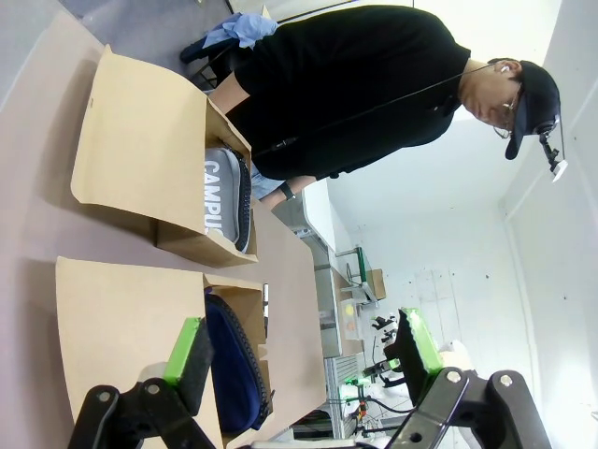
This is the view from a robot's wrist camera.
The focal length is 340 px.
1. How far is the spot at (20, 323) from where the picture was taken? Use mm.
229 millimetres, roughly.
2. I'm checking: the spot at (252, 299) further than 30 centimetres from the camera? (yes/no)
yes
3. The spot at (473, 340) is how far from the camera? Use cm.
The camera is 306.9 centimetres from the spot at (473, 340).
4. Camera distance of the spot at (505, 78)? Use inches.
Somewhere near 23.4 inches.
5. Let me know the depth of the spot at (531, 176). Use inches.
115.7 inches or so.
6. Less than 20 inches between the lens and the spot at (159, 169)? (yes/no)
yes
